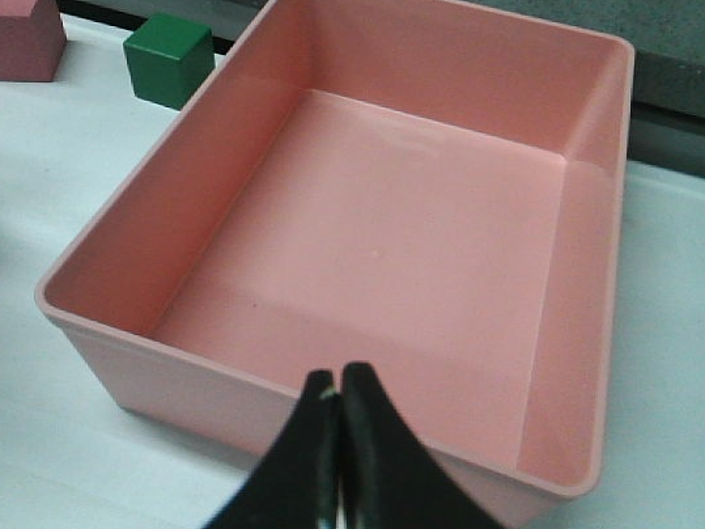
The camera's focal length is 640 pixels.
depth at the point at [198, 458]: 0.339 m.
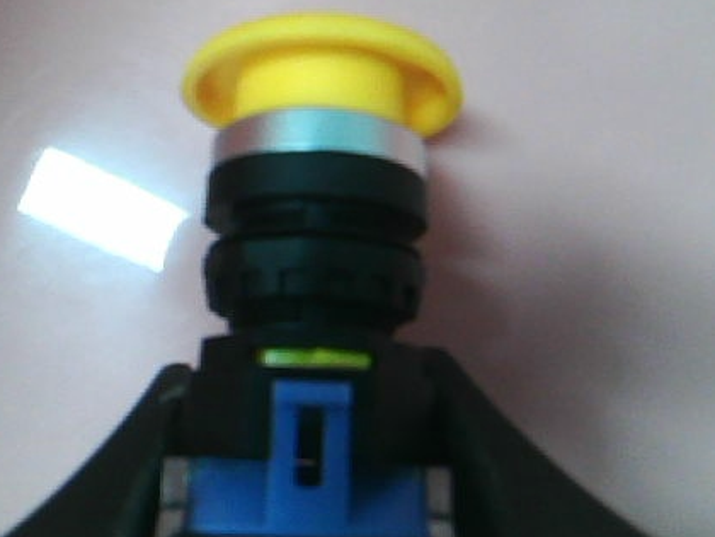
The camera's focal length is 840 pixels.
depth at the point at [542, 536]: 0.074 m.
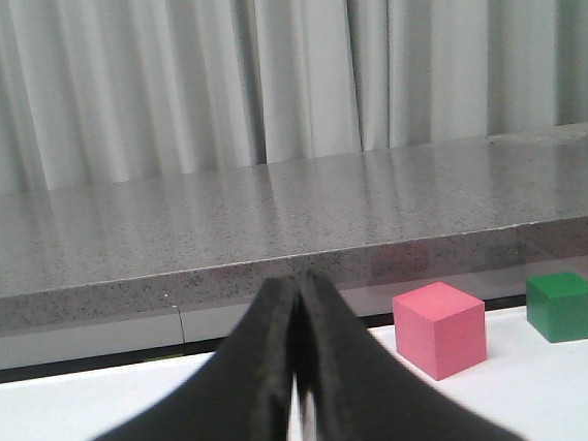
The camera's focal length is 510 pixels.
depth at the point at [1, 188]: 1.178 m.
